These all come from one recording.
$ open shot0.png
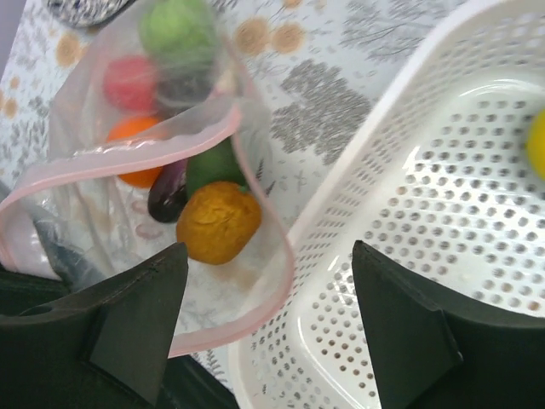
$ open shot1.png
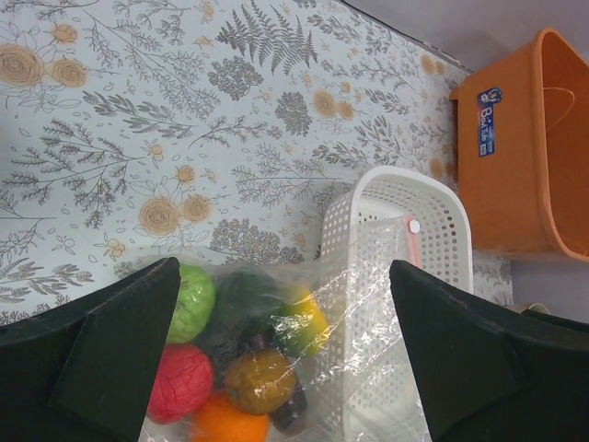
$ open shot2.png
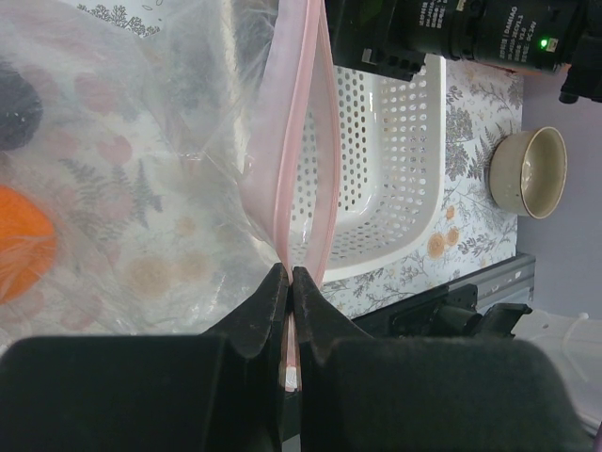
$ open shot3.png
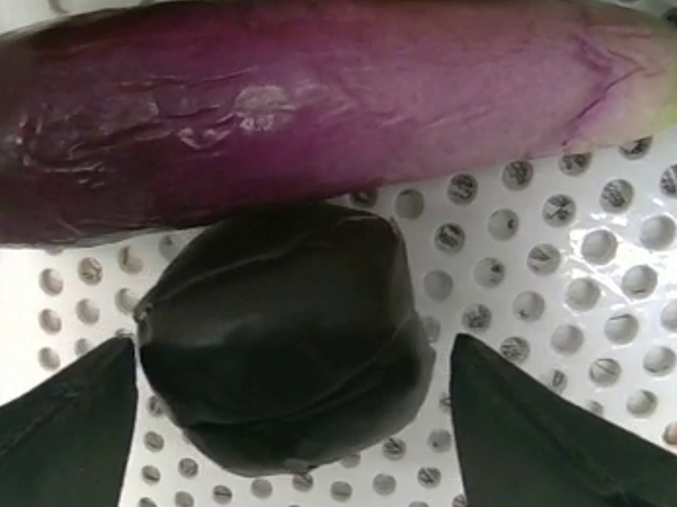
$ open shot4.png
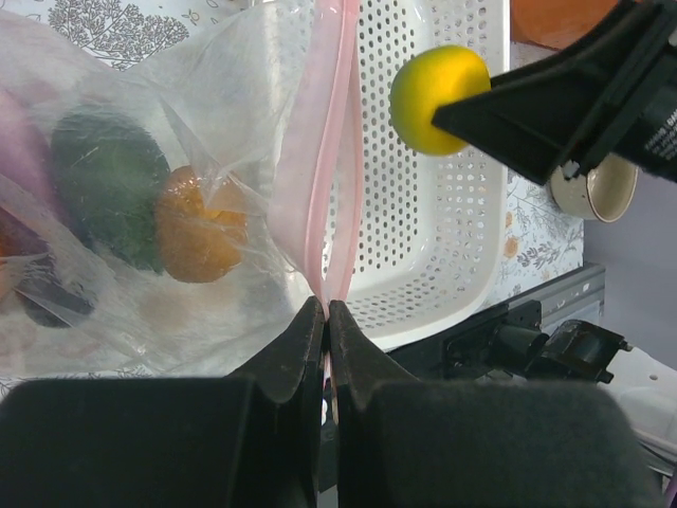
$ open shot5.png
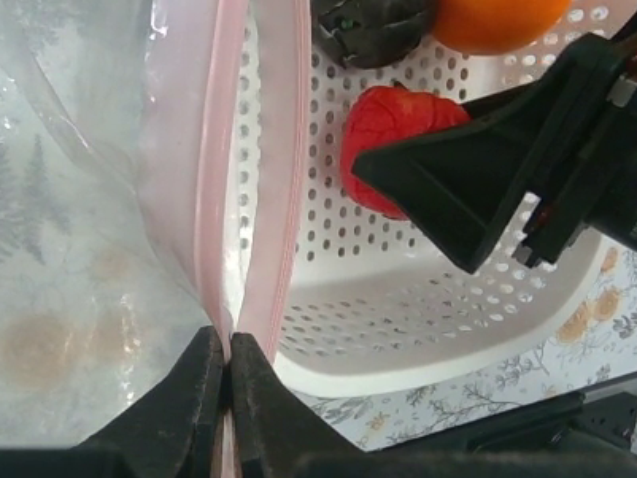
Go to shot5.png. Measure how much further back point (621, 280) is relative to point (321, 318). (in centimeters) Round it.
20 centimetres.

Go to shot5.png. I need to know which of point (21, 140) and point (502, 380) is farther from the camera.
Point (502, 380).

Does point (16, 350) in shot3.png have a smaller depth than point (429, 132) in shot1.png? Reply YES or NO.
YES.

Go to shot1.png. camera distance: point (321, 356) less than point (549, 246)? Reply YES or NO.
YES.

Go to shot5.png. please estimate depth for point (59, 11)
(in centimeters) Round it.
27 centimetres.

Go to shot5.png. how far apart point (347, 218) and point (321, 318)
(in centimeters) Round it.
6 centimetres.

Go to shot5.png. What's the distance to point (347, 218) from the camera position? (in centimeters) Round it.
37 centimetres.

